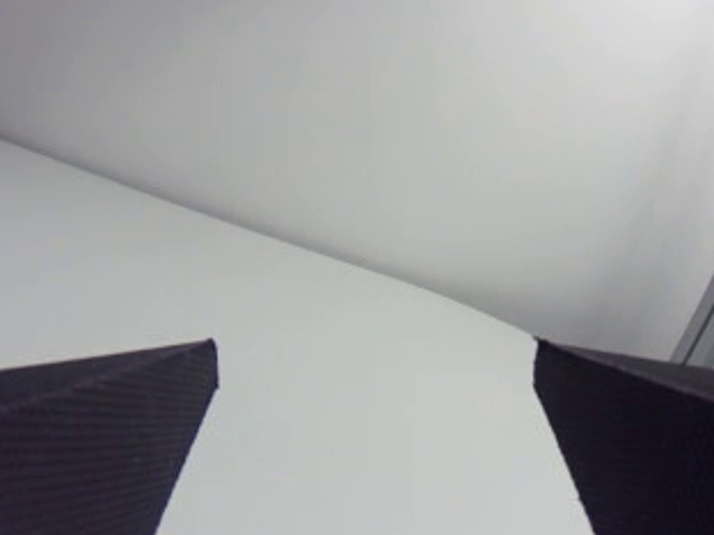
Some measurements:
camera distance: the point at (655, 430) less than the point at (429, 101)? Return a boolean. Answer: true
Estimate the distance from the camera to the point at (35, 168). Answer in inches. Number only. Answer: 27.9
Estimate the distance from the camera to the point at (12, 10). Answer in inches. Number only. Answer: 27.1
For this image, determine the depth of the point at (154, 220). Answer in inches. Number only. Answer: 27.4
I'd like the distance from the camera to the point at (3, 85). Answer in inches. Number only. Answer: 29.2
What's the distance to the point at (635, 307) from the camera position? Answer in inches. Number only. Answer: 33.3
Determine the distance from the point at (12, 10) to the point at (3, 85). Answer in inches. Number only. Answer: 5.4
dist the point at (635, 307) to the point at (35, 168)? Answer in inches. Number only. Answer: 41.3
